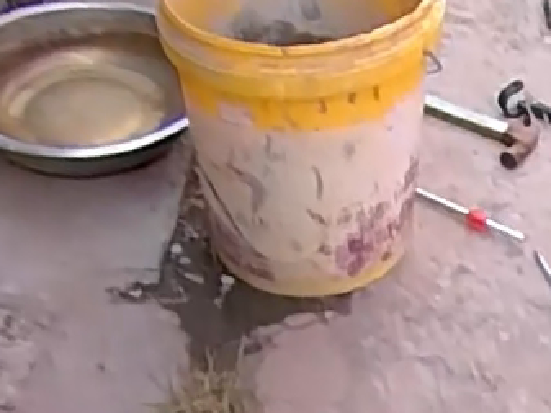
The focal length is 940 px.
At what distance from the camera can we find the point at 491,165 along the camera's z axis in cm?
139.7

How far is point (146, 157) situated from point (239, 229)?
0.708 ft

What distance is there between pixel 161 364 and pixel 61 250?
0.261 meters

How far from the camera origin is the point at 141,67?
59.27 inches

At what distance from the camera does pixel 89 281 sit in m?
1.203

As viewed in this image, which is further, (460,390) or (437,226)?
(437,226)

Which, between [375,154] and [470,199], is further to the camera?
[470,199]

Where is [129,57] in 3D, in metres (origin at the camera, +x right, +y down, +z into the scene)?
(-0.230, -0.236, 1.506)

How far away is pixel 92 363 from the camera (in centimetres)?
107.9

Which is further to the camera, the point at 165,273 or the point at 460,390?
the point at 165,273

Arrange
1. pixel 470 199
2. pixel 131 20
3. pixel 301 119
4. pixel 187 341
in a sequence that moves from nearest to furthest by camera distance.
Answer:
pixel 301 119
pixel 187 341
pixel 470 199
pixel 131 20

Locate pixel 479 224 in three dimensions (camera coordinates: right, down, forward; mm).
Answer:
(283, 25, 1279)

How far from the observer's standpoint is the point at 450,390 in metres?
1.061

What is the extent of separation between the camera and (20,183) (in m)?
1.402

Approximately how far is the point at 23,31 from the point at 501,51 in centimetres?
84.6

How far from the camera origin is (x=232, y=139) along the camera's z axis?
3.373 feet

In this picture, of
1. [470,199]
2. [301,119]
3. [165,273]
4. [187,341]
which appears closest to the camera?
[301,119]

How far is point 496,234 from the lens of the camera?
1.267m

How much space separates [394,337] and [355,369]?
8.2 centimetres

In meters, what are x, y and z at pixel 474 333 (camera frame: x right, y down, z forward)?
(0.246, 0.158, 1.140)

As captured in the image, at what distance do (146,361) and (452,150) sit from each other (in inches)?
23.92

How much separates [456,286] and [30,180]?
63.7cm

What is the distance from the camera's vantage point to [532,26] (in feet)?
5.692
